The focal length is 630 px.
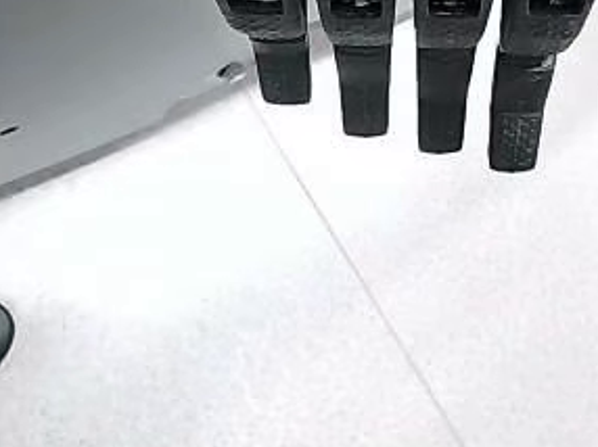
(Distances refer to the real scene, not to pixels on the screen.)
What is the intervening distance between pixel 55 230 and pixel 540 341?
516 millimetres

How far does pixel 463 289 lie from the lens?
0.69 meters

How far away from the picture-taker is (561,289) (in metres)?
0.73

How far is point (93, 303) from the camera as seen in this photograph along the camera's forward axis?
0.59 meters

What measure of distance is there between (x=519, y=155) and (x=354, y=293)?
497 mm

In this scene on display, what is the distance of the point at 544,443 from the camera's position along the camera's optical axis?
0.68 metres

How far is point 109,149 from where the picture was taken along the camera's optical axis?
617 millimetres

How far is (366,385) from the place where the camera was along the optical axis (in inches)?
25.26

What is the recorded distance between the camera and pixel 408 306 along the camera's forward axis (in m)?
0.67

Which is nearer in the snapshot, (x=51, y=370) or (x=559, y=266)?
(x=51, y=370)

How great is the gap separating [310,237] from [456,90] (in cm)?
50.4

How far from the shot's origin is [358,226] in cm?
67.3

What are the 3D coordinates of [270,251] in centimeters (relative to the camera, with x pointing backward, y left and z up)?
(-64.1, 2.6, -2.6)

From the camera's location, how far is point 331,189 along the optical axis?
2.207 feet

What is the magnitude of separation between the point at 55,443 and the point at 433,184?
0.44 m

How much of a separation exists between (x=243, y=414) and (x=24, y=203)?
0.27 meters

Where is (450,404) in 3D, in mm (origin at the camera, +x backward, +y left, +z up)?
(-664, -161, -190)

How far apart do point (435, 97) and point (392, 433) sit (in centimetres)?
54.2

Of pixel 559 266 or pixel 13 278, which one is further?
pixel 559 266

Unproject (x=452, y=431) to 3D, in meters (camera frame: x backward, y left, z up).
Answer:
(-0.658, -0.162, -0.216)
